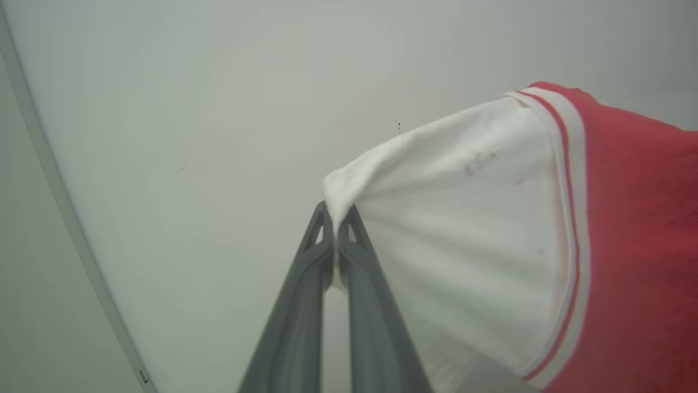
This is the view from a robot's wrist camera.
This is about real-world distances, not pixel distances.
straight-line distance the spot at pixel (x=435, y=58) to the spot at pixel (x=91, y=360) ... 95.4 centimetres
depth of the spot at pixel (x=82, y=298) ... 51.8 centimetres
camera range to the spot at pixel (x=91, y=360) ... 50.1 centimetres
